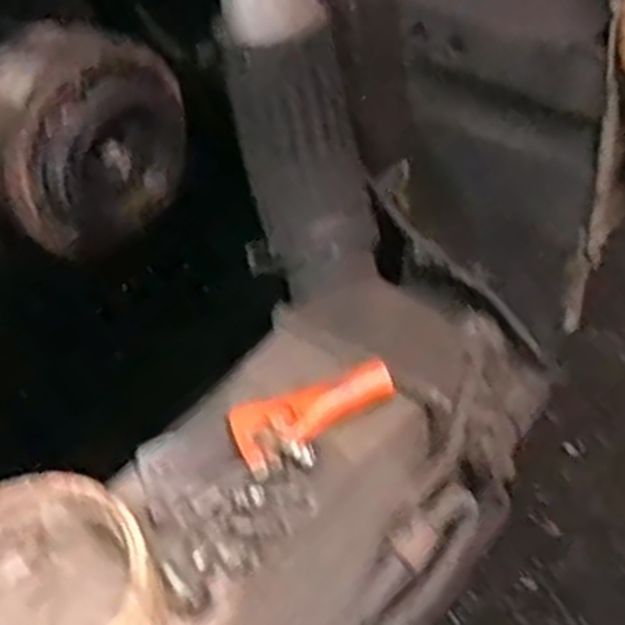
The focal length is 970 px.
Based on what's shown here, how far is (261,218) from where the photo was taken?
0.580 meters

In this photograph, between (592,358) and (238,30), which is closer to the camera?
(238,30)

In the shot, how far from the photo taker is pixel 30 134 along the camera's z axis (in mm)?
482

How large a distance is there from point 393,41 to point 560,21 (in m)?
0.112

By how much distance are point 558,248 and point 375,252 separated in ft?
0.394

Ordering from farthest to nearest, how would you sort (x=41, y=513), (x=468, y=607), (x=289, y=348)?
1. (x=468, y=607)
2. (x=289, y=348)
3. (x=41, y=513)

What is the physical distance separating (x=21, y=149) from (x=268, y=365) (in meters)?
0.164

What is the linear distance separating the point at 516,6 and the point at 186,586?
1.117 ft

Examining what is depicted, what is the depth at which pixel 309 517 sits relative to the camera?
1.450 feet

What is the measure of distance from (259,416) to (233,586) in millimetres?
80

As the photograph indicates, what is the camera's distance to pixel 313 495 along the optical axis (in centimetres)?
44.6

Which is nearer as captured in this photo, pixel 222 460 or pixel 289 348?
pixel 222 460

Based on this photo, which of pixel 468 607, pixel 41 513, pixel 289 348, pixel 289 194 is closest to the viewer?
pixel 41 513

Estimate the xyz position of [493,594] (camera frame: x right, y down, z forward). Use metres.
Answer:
(0.175, 0.272, 0.949)

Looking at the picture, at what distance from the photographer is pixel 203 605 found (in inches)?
16.01

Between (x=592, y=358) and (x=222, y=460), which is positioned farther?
(x=592, y=358)

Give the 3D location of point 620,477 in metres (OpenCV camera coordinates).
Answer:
(0.337, 0.181, 1.056)

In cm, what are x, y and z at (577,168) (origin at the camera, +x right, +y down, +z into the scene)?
(15.1, -8.2, 54.0)

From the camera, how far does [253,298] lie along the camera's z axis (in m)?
0.593

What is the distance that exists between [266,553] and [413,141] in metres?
0.295

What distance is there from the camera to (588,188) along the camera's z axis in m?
0.547

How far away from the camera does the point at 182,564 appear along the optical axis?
420 mm

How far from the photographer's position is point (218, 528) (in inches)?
16.64
